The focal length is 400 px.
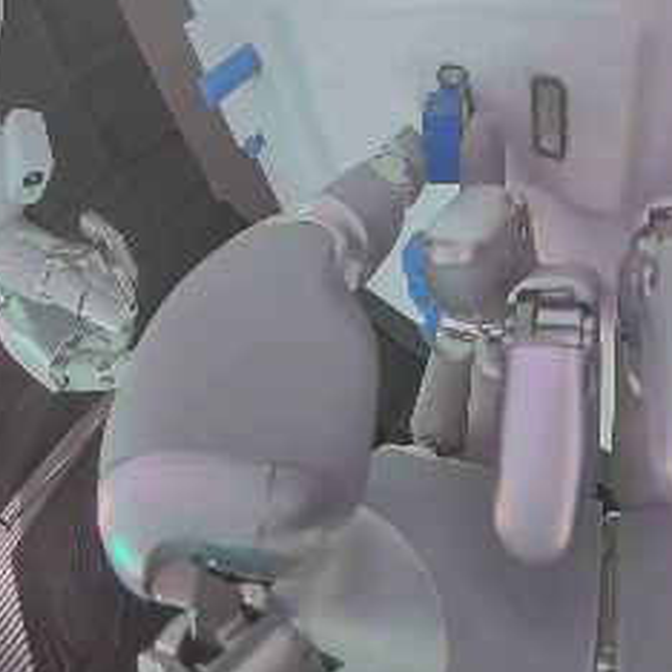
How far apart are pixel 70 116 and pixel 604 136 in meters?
1.173

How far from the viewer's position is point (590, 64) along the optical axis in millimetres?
77

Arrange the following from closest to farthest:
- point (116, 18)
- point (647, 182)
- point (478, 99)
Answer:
point (647, 182) < point (478, 99) < point (116, 18)

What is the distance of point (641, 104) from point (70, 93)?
3.858ft

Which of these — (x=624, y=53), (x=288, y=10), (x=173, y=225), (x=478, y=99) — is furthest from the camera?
(x=173, y=225)

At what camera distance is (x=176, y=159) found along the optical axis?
1132 millimetres

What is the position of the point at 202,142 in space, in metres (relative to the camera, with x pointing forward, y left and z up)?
(0.538, 0.207, 0.224)

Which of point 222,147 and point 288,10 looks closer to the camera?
point 288,10

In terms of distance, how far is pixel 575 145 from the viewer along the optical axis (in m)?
0.097

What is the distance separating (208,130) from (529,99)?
1.532ft

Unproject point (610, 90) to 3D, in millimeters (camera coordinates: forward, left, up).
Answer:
(77, -74, 50)

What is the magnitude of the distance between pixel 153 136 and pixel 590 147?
1.218 meters

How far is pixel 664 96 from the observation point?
0.070 metres

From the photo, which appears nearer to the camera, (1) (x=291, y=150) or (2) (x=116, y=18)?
(1) (x=291, y=150)

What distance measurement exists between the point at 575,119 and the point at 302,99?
0.165 m

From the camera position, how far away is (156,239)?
119.4 cm

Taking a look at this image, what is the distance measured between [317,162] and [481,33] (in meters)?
0.155

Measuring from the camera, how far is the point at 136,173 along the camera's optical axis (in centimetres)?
105.7

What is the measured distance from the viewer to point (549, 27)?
80mm

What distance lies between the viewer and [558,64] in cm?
8.4

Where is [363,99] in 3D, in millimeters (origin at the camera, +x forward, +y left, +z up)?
(174, -12, 93)

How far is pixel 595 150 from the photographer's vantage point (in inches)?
3.64
